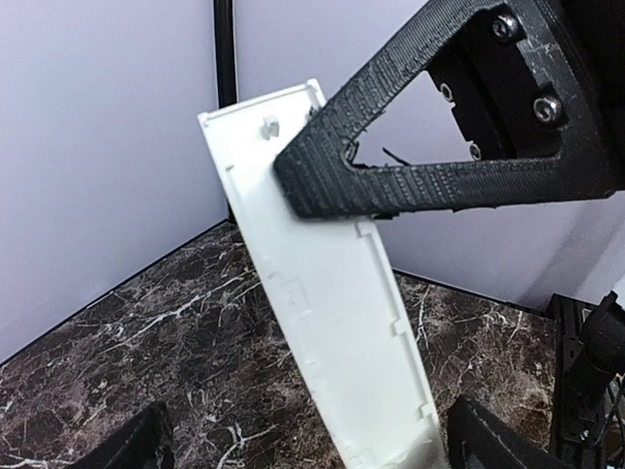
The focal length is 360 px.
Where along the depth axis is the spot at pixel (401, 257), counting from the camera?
The estimated depth of the spot at pixel (401, 257) from the camera is 69.3 centimetres.
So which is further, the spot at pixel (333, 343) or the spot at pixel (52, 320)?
In terms of distance to the camera, between the spot at pixel (333, 343) and the spot at pixel (52, 320) the larger belongs to the spot at pixel (52, 320).
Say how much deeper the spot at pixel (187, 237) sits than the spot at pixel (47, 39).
The distance from the camera to the spot at pixel (187, 237) exceeds that to the spot at pixel (47, 39) by 38.4 centimetres.
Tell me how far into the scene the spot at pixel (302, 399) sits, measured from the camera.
By my estimate, the spot at pixel (302, 399) is 39.5 centimetres from the camera.
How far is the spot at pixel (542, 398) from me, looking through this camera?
In this image, the depth of the spot at pixel (542, 398) is roughly 36.3 centimetres.
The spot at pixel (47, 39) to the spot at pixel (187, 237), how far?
Measured in 3D, the distance from the spot at pixel (47, 39) to the spot at pixel (187, 237) is 50.1 centimetres.
